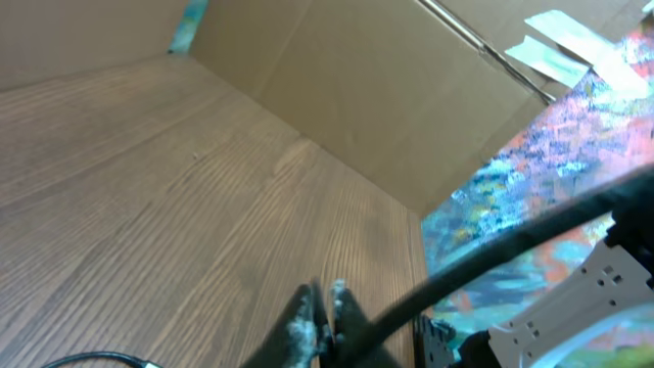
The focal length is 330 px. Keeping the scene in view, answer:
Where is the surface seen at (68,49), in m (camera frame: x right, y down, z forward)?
(-0.418, -0.218, 0.530)

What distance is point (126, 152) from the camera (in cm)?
51.2

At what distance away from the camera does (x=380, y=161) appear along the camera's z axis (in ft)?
3.068

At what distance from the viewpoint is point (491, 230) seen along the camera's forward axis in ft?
3.283

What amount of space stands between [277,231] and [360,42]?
0.505 metres

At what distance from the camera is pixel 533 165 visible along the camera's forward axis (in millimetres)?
891

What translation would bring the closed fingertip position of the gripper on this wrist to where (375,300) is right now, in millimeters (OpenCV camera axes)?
(88, 177, 510)

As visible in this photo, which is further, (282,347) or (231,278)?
(231,278)

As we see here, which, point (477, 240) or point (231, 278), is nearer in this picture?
point (231, 278)

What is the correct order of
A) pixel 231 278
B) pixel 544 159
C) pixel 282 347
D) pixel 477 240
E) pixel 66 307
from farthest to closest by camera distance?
pixel 477 240 → pixel 544 159 → pixel 231 278 → pixel 66 307 → pixel 282 347

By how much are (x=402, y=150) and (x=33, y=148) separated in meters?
0.761

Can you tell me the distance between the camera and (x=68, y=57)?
540 mm

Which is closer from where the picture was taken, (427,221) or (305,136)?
(305,136)

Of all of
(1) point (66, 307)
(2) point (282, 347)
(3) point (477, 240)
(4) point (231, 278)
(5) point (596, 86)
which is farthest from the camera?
(3) point (477, 240)

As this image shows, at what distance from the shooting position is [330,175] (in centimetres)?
85.0

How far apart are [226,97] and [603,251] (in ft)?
2.567

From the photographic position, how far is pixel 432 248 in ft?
3.516

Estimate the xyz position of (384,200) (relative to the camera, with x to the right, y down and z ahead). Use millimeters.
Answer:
(158, 45, 927)

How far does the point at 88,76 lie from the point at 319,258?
527mm

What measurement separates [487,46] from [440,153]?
0.279 m

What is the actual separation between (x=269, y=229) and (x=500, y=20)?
0.673 meters

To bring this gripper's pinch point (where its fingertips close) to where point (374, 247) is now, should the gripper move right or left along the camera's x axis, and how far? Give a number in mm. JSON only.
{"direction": "right", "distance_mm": 102}

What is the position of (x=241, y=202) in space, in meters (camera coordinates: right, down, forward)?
(-0.152, 0.032, 0.584)

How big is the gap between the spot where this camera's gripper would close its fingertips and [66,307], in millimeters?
359

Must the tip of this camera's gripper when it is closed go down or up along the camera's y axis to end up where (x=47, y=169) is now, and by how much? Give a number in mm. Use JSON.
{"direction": "up", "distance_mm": 53}

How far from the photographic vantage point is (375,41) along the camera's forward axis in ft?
2.602

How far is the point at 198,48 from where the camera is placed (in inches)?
34.25
